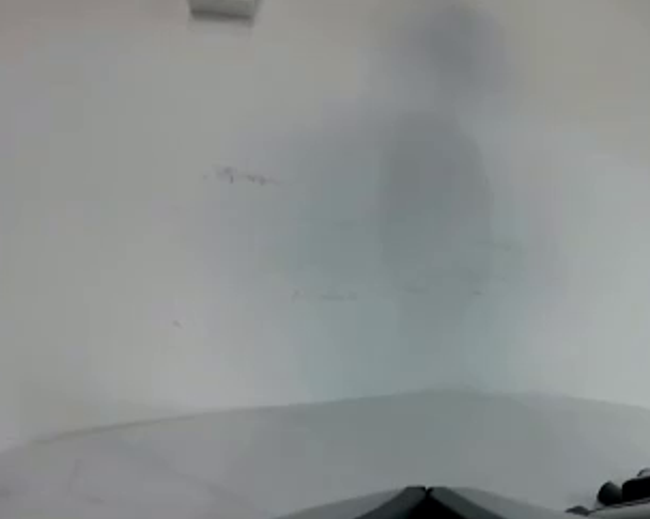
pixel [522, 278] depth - 519 millimetres.
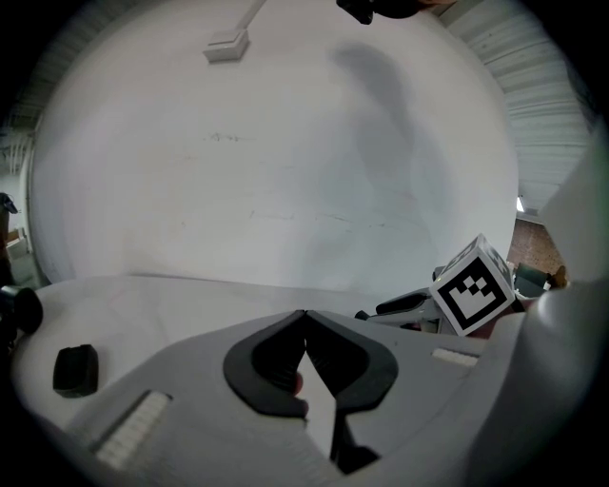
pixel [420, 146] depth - 275 millimetres.
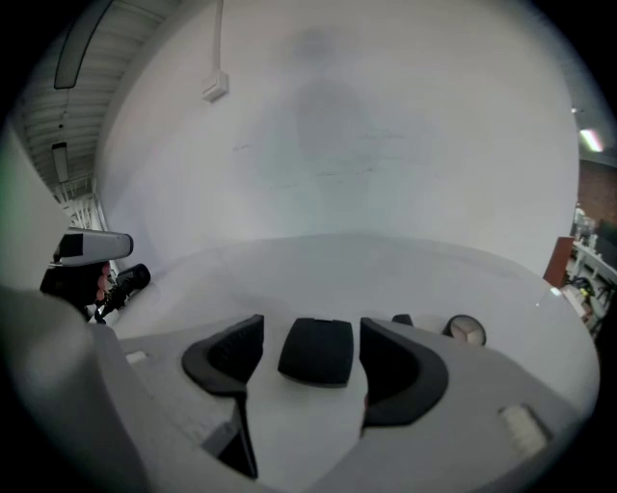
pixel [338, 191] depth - 389 millimetres.
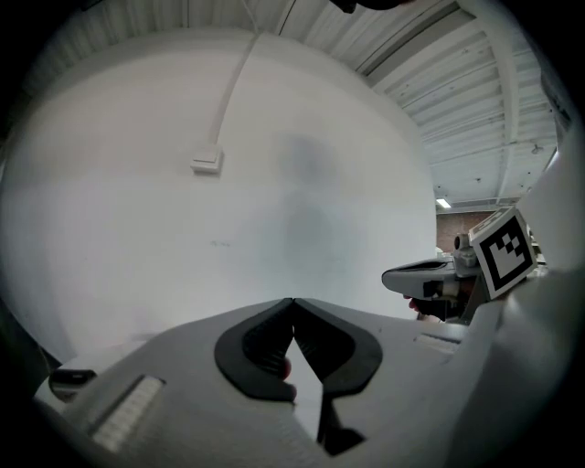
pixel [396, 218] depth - 734 millimetres.
